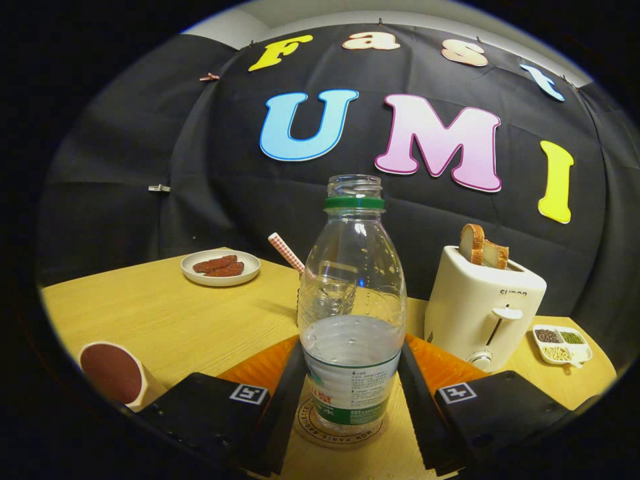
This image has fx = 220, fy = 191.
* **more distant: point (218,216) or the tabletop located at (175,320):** point (218,216)
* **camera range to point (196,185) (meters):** 0.864
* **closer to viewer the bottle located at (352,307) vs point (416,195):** bottle located at (352,307)
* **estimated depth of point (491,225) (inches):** 16.9
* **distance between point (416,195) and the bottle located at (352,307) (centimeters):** 48.8
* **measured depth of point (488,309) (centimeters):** 16.0
